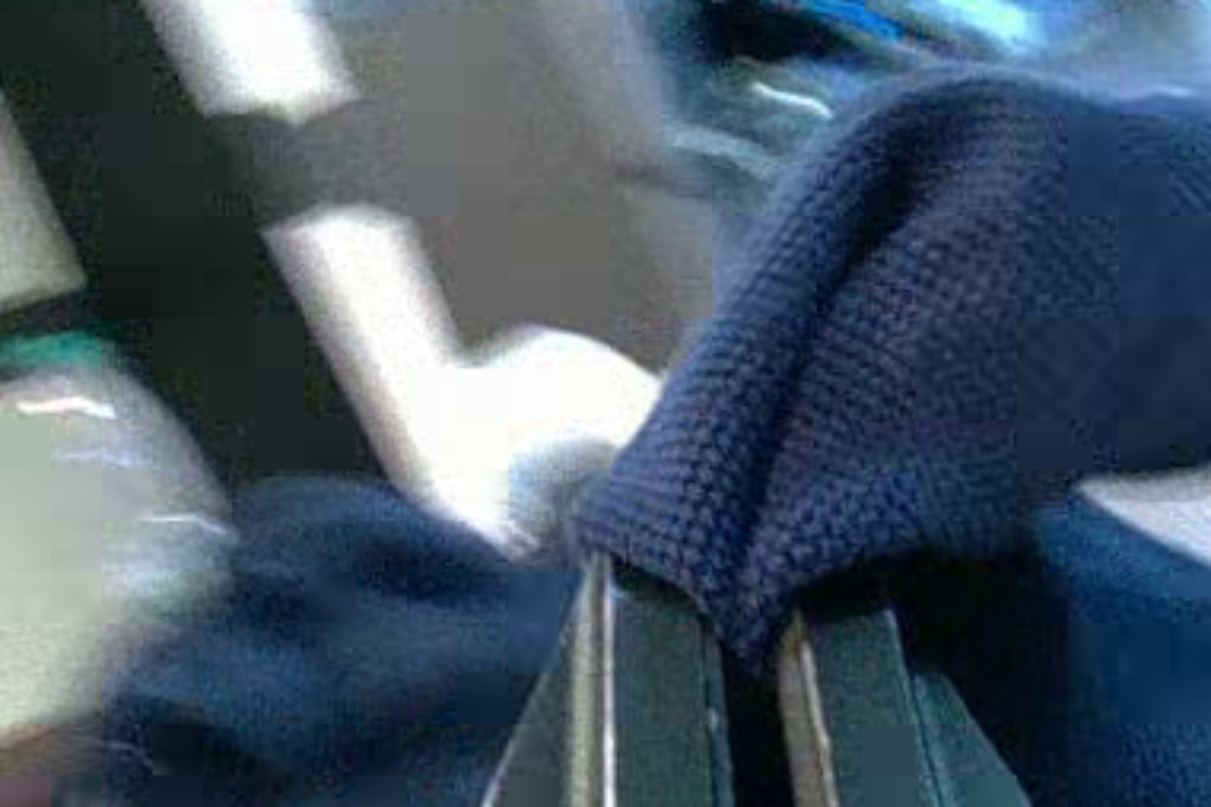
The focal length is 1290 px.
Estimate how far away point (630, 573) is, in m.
0.085
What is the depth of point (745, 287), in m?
0.092
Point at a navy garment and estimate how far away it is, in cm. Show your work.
Pixel: (1025, 287)
Edges: (861, 114), (1032, 508)
Size in pixels = √((1032 - 861)² + (508 - 114)²) = 430 px
Actual size ≈ 3.1 cm
Depth = focal length · actual size / size in pixels = 1290 · 3.1 / 430 = 9.3 cm
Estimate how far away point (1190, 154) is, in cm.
10.2
